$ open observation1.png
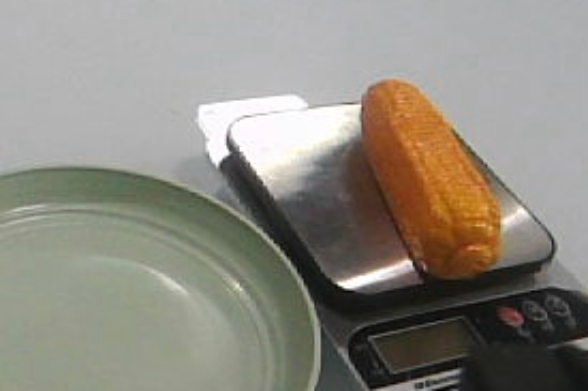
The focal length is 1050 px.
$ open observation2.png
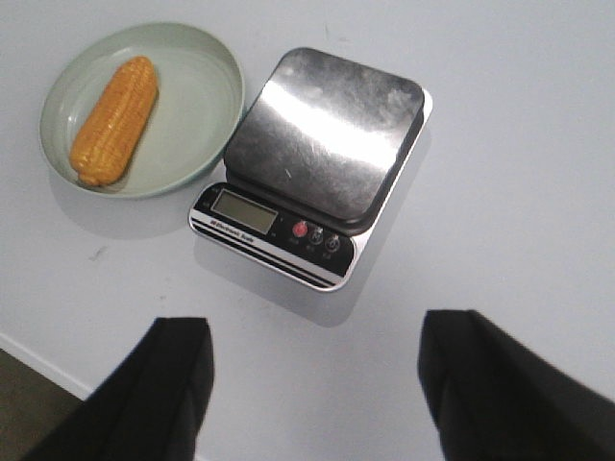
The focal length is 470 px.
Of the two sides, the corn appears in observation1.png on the right.
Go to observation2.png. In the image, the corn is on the left.
